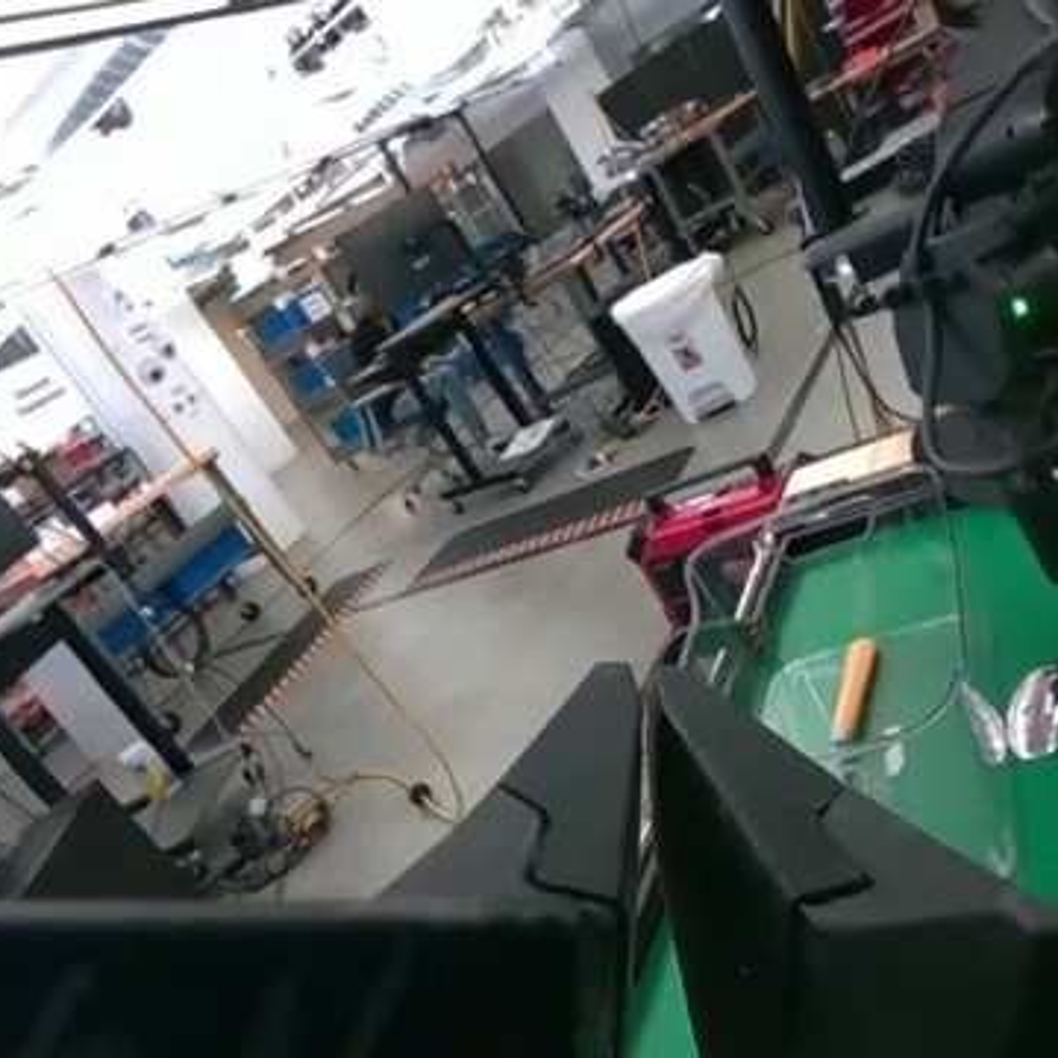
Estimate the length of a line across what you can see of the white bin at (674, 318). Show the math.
Actual size: about 59.9 cm
Opposite edges: (662, 276), (721, 404)
Size in pixels = sqrt((721 - 662)^2 + (404 - 276)^2) = 141 px
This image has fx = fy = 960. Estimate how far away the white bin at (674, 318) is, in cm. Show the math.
Distance from the camera = focal length * actual size / size in pixels = 960 * 59.9 / 141 = 407.8 cm
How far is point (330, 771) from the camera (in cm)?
311.6
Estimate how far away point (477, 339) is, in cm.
481.0
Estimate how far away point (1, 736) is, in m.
2.926
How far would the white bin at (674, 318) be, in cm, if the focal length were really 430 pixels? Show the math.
Distance from the camera = focal length * actual size / size in pixels = 430 * 59.9 / 141 = 182.7 cm
